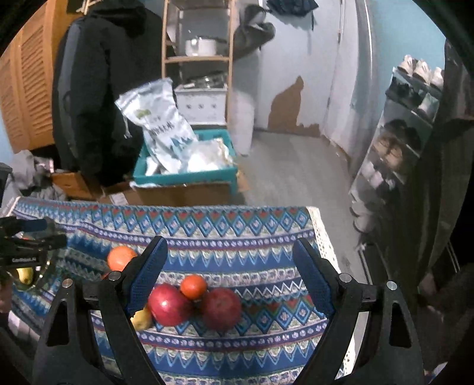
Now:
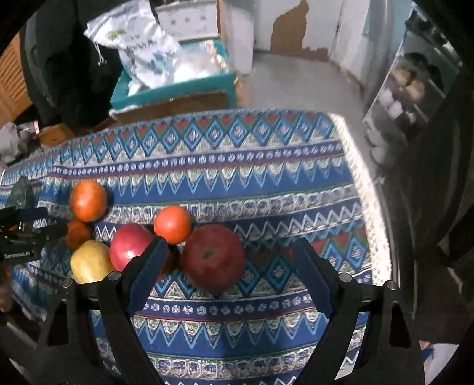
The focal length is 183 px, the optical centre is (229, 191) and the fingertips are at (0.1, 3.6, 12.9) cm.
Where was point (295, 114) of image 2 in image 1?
[281, 211]
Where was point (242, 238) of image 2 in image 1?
[240, 298]
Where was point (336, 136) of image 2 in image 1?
[310, 226]
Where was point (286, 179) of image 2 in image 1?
[272, 259]
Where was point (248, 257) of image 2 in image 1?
[243, 310]
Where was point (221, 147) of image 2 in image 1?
[227, 236]
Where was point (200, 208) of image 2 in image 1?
[211, 278]
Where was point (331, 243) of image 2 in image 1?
[302, 300]
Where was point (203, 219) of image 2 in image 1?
[213, 285]
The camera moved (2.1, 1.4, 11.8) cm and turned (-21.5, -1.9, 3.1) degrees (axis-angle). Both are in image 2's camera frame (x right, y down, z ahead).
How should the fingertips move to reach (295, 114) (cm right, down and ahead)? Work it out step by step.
Match in image 1: (281, 211)
Lens distortion: too large to triangulate
Depth by eye: about 26.8 cm
Right of the camera: about 10.9 cm
Down from the camera: about -12.6 cm
Offset = (right, down, depth) - fingertips = (10.9, -12.6, 26.8) - (0.1, 3.6, 12.9) = (10.8, -16.2, 13.9) cm
Between the fingers? no
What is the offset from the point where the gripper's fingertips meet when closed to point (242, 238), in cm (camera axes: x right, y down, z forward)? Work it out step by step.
Match in image 1: (240, 298)
Lens distortion: too large to triangulate
Depth by eye: about 21.9 cm
Right of the camera = (x - centre x) * depth / focal length = (242 - 229) * 21.9 / 183 = 1.6 cm
Down from the camera = (y - centre y) * depth / focal length = (238 - 191) * 21.9 / 183 = 5.6 cm
Offset = (right, down, depth) - fingertips = (1.6, 5.6, 21.9) - (0.1, 3.6, 12.9) = (1.5, 2.0, 9.0) cm
Between the fingers? no
